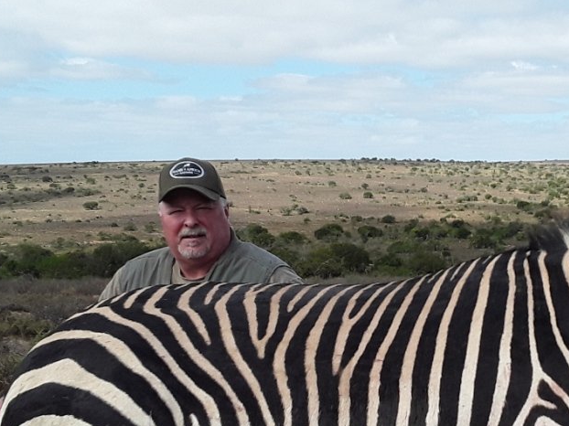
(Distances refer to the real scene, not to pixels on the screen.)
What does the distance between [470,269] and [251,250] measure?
245 cm

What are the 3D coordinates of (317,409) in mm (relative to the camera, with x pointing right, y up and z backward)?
(152, -890, -3836)

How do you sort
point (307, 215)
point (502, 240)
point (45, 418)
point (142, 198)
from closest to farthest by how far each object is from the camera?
point (45, 418) < point (502, 240) < point (307, 215) < point (142, 198)

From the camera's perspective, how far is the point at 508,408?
3524 mm

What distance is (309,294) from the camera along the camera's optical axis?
444 centimetres

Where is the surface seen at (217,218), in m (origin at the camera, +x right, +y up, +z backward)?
(-0.45, -0.04, -6.06)

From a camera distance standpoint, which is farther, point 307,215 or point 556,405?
point 307,215

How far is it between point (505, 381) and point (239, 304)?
57.1 inches

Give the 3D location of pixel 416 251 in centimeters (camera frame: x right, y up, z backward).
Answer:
(371, -110, -2364)

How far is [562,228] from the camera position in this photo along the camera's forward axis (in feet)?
13.8

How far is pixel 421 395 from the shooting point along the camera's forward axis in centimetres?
369

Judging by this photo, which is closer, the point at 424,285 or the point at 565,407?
the point at 565,407

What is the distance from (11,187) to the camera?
7404 centimetres

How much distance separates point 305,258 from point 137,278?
52.4 ft

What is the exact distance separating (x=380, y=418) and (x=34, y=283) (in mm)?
17371

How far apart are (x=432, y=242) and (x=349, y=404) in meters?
23.8

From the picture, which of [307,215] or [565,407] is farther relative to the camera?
[307,215]

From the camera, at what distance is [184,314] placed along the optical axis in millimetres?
4379

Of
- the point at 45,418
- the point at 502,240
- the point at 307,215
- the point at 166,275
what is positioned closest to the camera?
the point at 45,418

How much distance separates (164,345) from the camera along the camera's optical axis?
13.9 ft

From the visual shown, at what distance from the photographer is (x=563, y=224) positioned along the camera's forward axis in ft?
13.8

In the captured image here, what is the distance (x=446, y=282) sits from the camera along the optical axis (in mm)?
4131

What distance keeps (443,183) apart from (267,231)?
44490 mm
